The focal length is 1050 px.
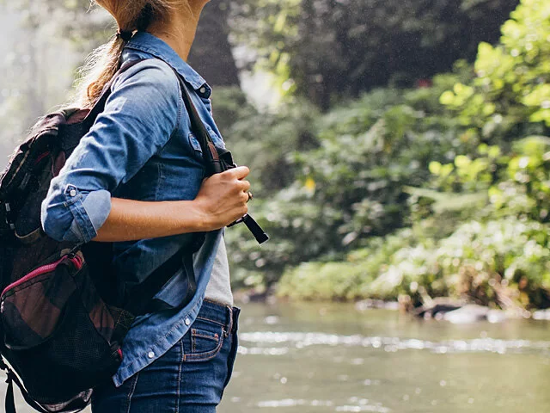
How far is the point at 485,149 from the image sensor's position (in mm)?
12479

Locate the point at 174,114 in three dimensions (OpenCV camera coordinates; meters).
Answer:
(-0.17, -0.15, 1.73)

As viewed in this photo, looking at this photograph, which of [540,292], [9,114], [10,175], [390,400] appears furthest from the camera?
[9,114]

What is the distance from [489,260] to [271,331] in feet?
9.52

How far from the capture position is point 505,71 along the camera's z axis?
39.8ft

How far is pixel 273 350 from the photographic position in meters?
7.92

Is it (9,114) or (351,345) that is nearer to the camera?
(351,345)

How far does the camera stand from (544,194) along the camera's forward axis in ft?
37.1

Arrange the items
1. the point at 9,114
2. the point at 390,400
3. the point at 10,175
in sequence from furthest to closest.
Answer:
the point at 9,114, the point at 390,400, the point at 10,175

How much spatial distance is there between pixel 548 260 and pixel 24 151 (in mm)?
9702

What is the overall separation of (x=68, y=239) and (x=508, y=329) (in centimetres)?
823

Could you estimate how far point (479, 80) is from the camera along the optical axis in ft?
41.3

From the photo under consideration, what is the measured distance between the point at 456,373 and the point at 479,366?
40 cm

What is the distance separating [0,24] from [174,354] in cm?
7528

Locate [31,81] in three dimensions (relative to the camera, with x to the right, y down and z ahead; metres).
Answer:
(-9.09, -4.68, 38.51)

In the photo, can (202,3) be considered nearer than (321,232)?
Yes

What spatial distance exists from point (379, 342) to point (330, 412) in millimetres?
3384

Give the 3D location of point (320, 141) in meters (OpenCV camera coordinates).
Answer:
(0.81, -1.18, 19.30)

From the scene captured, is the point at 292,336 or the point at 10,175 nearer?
the point at 10,175

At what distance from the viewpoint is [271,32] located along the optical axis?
847 inches

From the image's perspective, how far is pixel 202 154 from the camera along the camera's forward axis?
1.82 meters

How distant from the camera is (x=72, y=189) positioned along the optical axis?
1.59 meters

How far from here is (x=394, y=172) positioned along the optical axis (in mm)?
15954
